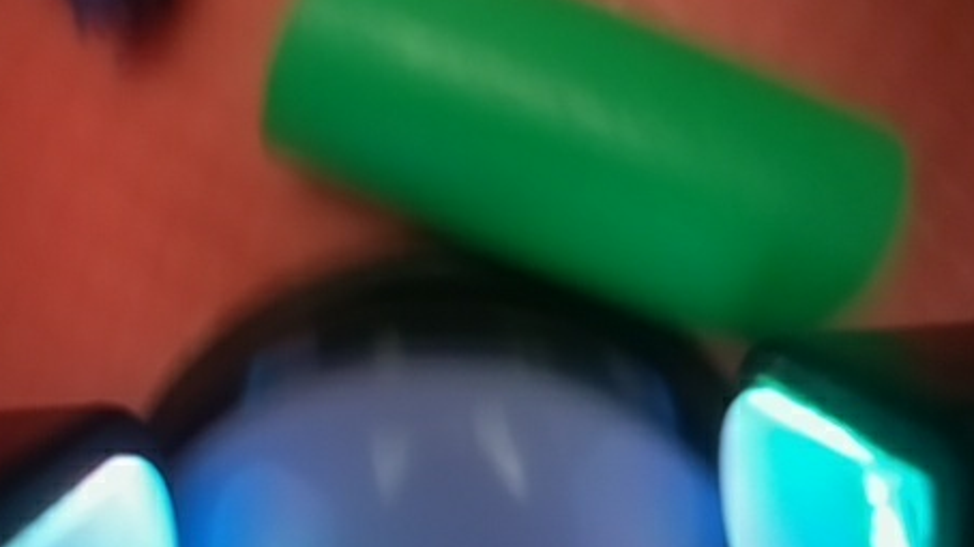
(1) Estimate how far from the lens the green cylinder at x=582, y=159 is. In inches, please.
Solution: about 2.8 inches
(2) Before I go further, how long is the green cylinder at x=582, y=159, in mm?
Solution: about 64 millimeters
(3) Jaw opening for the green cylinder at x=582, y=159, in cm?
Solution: about 2.8 centimeters
